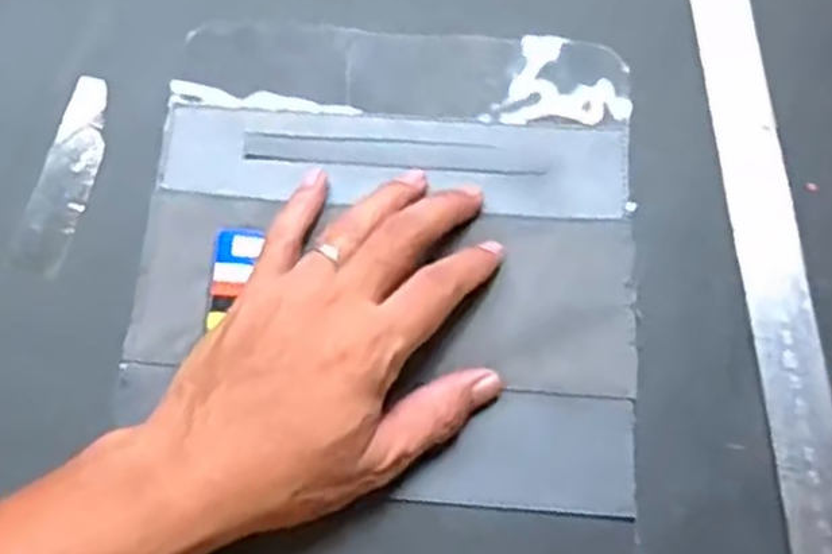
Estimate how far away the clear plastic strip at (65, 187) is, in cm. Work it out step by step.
Edge pixels: (106, 83), (28, 270)
Real size: about 9.5 cm
Size in the image = sqrt((106 - 28)^2 + (270 - 83)^2) = 203 px
Focal length: about 930 px
Distance from the camera = focal length * real size / size in the image = 930 * 9.5 / 203 = 43.5 cm
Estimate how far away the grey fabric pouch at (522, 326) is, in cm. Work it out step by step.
Edge pixels: (134, 286), (635, 283)
Real size: about 22.9 cm
Size in the image = sqrt((635 - 134)^2 + (286 - 283)^2) = 501 px
Distance from the camera = focal length * real size / size in the image = 930 * 22.9 / 501 = 42.5 cm
